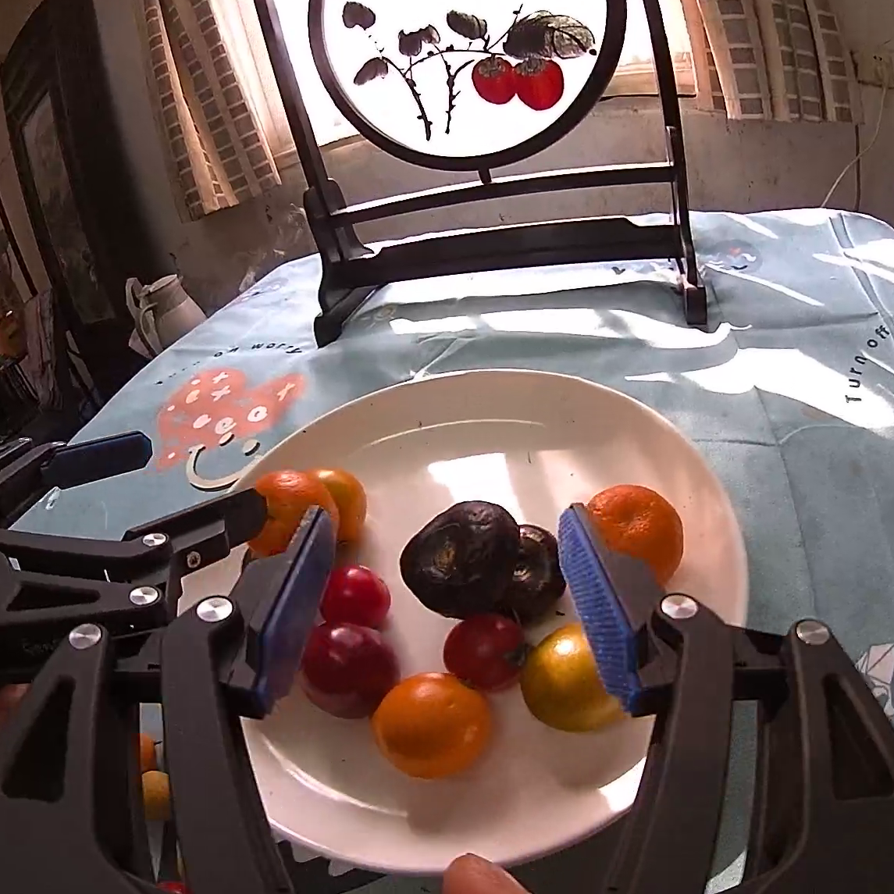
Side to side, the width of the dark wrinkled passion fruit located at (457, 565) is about 38 mm.
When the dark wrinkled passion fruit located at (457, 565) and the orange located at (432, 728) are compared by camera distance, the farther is the dark wrinkled passion fruit.
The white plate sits 264 mm from the camera.
